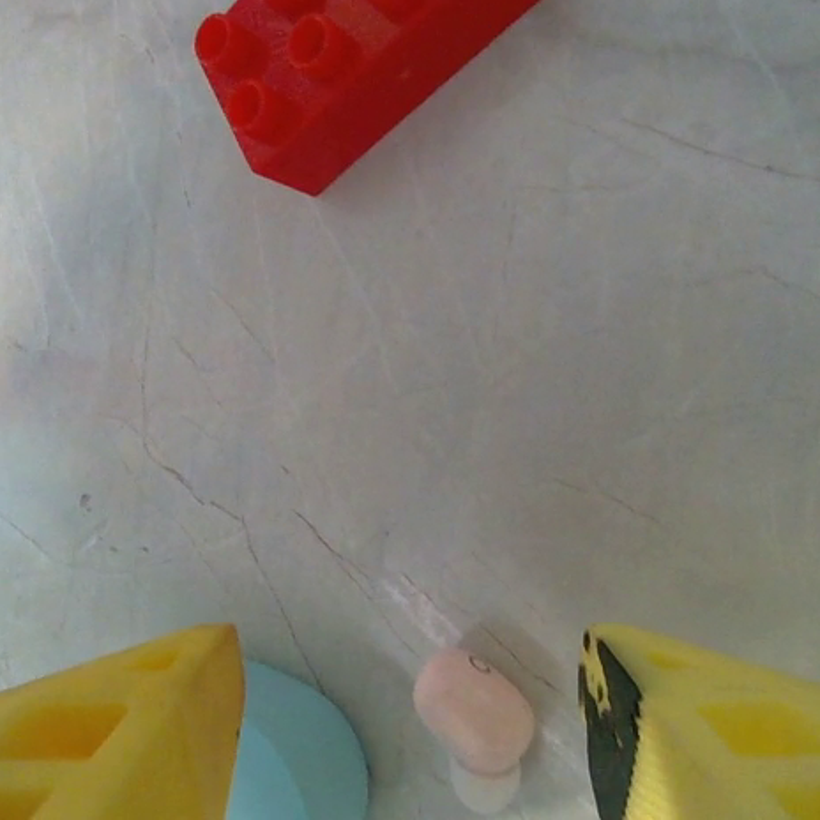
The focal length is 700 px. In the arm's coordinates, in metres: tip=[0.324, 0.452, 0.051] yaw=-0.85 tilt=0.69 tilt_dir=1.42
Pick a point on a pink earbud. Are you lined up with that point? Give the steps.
Pink earbud: at (472, 711)
Where the gripper would land, going straight down: (503, 601)
Gap right in the image ≈ -0.002 m
Gap up in the image ≈ -0.016 m
Image right, in the arm's axes = (cos(yaw), sin(yaw)) = (cos(-0.85), sin(-0.85)) = (0.660, -0.751)
Image up, in the arm's axes = (-sin(yaw), cos(yaw)) = (0.751, 0.660)
Move = gap right * image right + gap up * image up = -0.002 * (0.660, -0.751) + (-0.016) * (0.751, 0.660) = (-0.013, -0.009) m
Target = tip + move = (0.324, 0.452) + (-0.013, -0.009) = (0.311, 0.443) m
Length of the move = sqrt((-0.013)^2 + (-0.009)^2) = 0.016 m
Lined up (within 0.02 m)? 0.016 < 0.02, so yes
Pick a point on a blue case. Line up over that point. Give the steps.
Blue case: at (304, 750)
Where the gripper would land, going straight down: (503, 601)
Gap right in the image ≈ -0.033 m
Gap up in the image ≈ -0.027 m
Image right, in the arm's axes = (cos(yaw), sin(yaw)) = (cos(-0.85), sin(-0.85)) = (0.660, -0.751)
Image up, in the arm's axes = (-sin(yaw), cos(yaw)) = (0.751, 0.660)
Move = gap right * image right + gap up * image up = -0.033 * (0.660, -0.751) + (-0.027) * (0.751, 0.660) = (-0.042, 0.007) m
Target = tip + move = (0.324, 0.452) + (-0.042, 0.007) = (0.282, 0.459) m
Length of the move = sqrt((-0.042)^2 + 0.007^2) = 0.043 m
Lined up already (within 0.02 m)? 0.043 >= 0.02, so no
